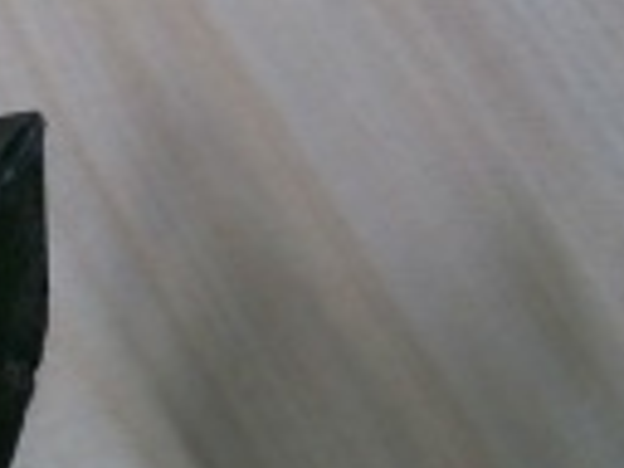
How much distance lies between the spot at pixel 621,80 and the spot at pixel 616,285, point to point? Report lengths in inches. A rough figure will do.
About 1in apart.
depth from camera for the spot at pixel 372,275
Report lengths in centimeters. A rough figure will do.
13cm.
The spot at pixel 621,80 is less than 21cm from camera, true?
yes
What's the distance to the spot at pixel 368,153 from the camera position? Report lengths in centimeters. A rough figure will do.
It's 13cm away.
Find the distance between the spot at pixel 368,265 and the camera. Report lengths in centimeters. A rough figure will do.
Depth: 13cm.
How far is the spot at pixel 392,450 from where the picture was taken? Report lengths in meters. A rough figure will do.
Estimated at 0.13m.
